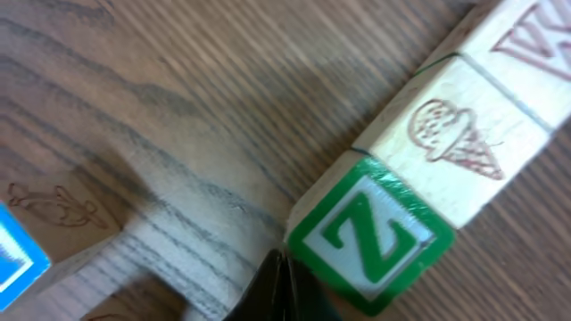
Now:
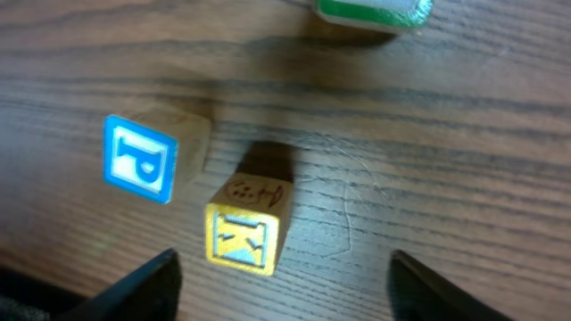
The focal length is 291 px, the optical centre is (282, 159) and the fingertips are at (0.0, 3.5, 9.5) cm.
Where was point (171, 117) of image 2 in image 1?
[72, 211]
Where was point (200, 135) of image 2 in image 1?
[93, 247]
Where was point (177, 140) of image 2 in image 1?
[49, 261]
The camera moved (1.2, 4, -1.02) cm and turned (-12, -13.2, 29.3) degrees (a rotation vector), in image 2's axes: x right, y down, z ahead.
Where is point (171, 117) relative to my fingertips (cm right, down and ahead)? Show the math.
Same point in image 1: (72, 211)
Lens distortion: small
Without the rotation = (72, 211) rotated by (12, 13.2, -29.3) degrees = (194, 216)
Shift in y = 216 - 117 = 99 px
Pixels from centre = 216 - 159 = 57 px
Depth = (focal length * move down - pixels from centre * move ahead) / shift = (291 * 4 - 57 * (-1.02)) / 99 = (1164 - (-58.14)) / 99 = 1222.14 / 99 = 12.3 cm
Right of the camera = (x - centre x) * depth / focal length = (171 - 282) * 12.3 / 291 = -4.7 cm
Down from the camera = (y - centre y) * depth / focal length = (117 - 159) * 12.3 / 291 = -1.8 cm
From the fingertips = (right, down, depth) - fingertips = (-4.7, -1.8, 12.3) - (0.0, 3.5, 9.5) = (-4.7, -5.3, 2.8) cm
Is that point where the fingertips would close? no
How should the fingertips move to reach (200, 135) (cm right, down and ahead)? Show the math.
Same point in image 1: (93, 247)
Lens distortion: small
Without the rotation = (93, 247) rotated by (12, 13.2, -29.3) degrees = (224, 234)
Shift in y = 234 - 135 = 99 px
Pixels from centre = 234 - 159 = 75 px
Depth = (focal length * move down - pixels from centre * move ahead) / shift = (291 * 4 - 75 * (-1.02)) / 99 = (1164 - (-76.5)) / 99 = 1240.5 / 99 = 12.5 cm
Right of the camera = (x - centre x) * depth / focal length = (200 - 282) * 12.5 / 291 = -3.5 cm
Down from the camera = (y - centre y) * depth / focal length = (135 - 159) * 12.5 / 291 = -1.0 cm
From the fingertips = (right, down, depth) - fingertips = (-3.5, -1.0, 12.5) - (0.0, 3.5, 9.5) = (-3.5, -4.5, 3.0) cm
Is that point where the fingertips would close? no
